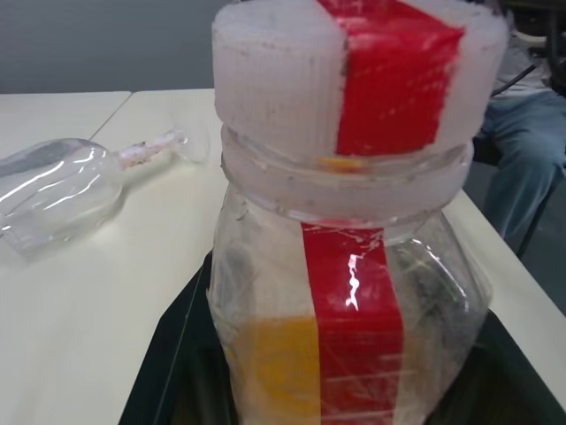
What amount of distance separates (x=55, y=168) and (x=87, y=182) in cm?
2.3

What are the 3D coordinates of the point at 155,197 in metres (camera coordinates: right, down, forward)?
(-0.116, -0.016, 0.306)

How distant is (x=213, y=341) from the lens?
6.0cm

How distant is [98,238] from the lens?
26.5 cm

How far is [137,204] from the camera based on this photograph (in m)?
0.297

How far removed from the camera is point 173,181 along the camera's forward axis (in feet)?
1.057

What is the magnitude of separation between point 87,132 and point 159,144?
6.24 inches

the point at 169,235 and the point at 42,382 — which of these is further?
the point at 169,235

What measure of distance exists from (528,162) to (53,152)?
1007mm

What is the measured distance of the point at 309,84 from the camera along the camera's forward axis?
10.6 cm

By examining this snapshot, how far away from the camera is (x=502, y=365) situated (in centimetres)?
6.1

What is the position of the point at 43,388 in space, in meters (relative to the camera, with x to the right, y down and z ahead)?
(-0.124, 0.088, 0.175)

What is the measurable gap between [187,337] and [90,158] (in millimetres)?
247

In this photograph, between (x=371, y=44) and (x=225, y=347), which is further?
(x=371, y=44)

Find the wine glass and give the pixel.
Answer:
[62,188]

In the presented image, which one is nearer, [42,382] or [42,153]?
[42,382]

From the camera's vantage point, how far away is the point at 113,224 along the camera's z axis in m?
0.278

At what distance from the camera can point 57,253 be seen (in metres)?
0.252
